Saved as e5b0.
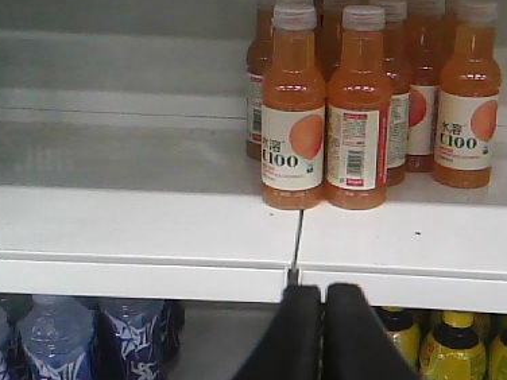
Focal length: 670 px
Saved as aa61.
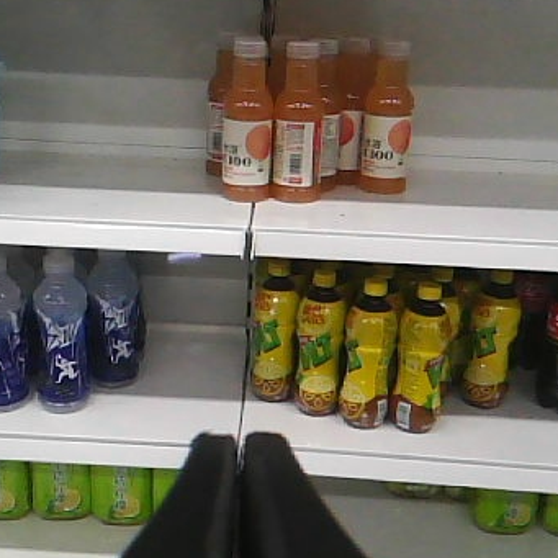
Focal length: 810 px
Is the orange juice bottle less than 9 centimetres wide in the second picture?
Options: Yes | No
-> Yes
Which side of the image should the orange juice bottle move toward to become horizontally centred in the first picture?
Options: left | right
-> left
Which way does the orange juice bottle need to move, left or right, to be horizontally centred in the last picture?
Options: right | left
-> left
